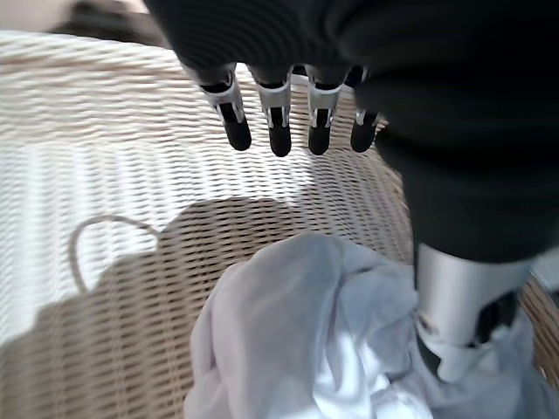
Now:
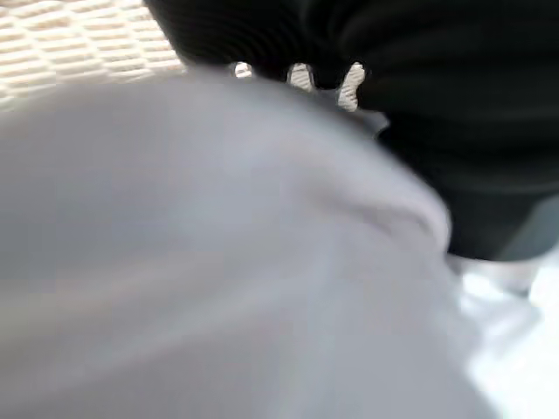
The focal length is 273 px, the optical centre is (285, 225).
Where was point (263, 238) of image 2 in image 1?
[206, 321]
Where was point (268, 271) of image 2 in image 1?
[203, 340]
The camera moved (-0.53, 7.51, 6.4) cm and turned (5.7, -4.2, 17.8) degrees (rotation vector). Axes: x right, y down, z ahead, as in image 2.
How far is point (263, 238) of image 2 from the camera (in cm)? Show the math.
In image 1: (206, 321)
Lens distortion: small
Without the rotation = (206, 321) rotated by (-5.7, 4.2, -17.8) degrees = (262, 368)
Parallax in y = 368 − 238 = 130 px
Pixels from centre = 368 − 225 = 143 px
Depth = (focal length × move down − pixels from centre × move ahead) ÷ parallax = (273 × 7.51 − 143 × 6.4) ÷ 130 = (2050.23 − 915.2) ÷ 130 = 1135.03 ÷ 130 = 8.7 cm
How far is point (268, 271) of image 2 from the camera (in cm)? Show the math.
In image 1: (203, 340)
Lens distortion: small
Without the rotation = (203, 340) rotated by (-5.7, 4.2, -17.8) degrees = (265, 389)
Parallax in y = 389 − 271 = 118 px
Pixels from centre = 389 − 225 = 164 px
Depth = (focal length × move down − pixels from centre × move ahead) ÷ parallax = (273 × 7.51 − 164 × 6.4) ÷ 118 = (2050.23 − 1049.6) ÷ 118 = 1000.63 ÷ 118 = 8.5 cm
